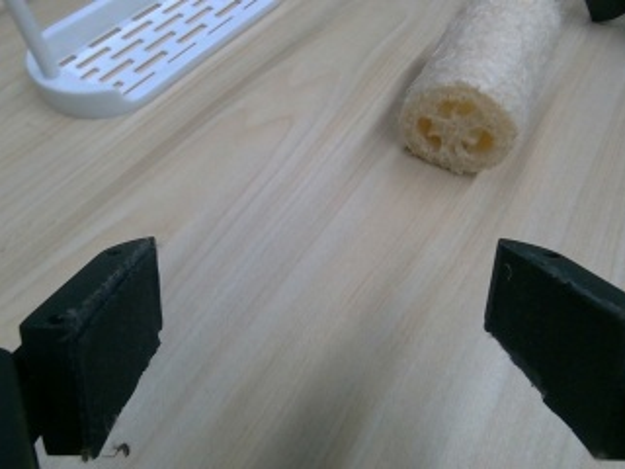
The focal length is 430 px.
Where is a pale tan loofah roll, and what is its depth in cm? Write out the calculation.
Pixel: (467, 108)
Opposite edges: (429, 60), (534, 96)
Apparent size = √((534 − 429)² + (96 − 60)²) = 111 px
True size ≈ 4.3 cm
Distance = focal length × true size / apparent size = 430 × 4.3 / 111 = 16.7 cm
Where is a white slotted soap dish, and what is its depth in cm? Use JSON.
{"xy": [110, 55], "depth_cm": 22.8}
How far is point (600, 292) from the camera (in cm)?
7.1
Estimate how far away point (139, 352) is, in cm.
8.4
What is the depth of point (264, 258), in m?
0.165
